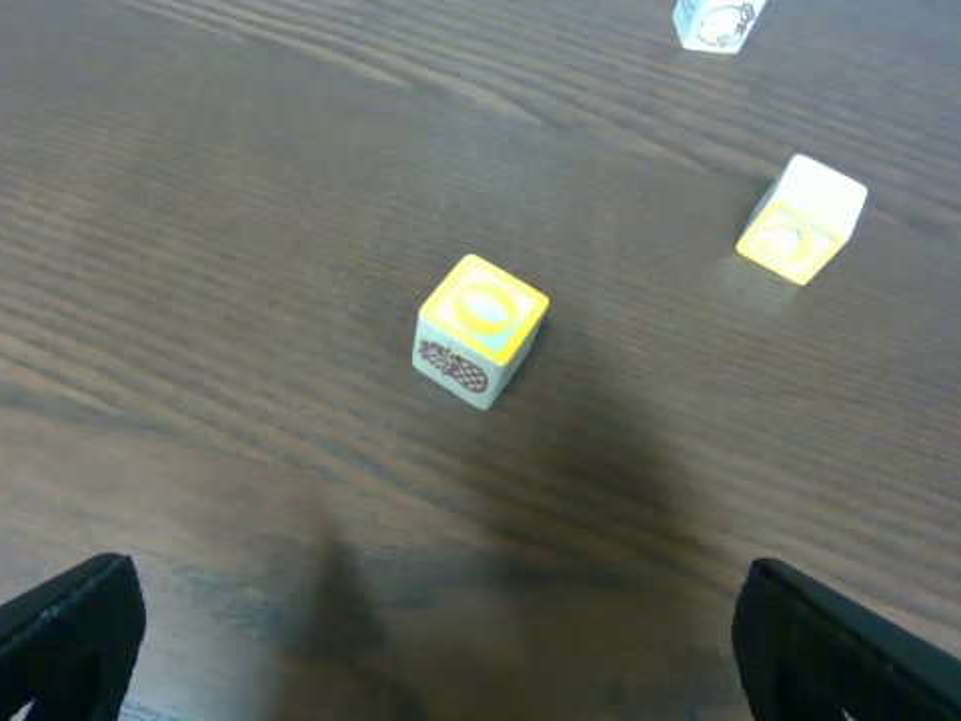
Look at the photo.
> Would a person carrying the block seen at (483, 309) over to the cream cube seen at (715, 31) have to move it toward the right or the left side of the photo? Return JSON.
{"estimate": "right"}
> To increase the distance from the cream cube seen at (715, 31), which vertical direction in the image should the gripper take? Return JSON.
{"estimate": "down"}
> Should the cream cube seen at (715, 31) go down or up in the frame in order to reach the block seen at (483, 309)? Return JSON.
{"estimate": "down"}
> Would a robot that picked up the cream cube seen at (715, 31) and carried it to the block seen at (483, 309) need to move it farther from the camera or closer to the camera? Return JSON.
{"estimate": "closer"}
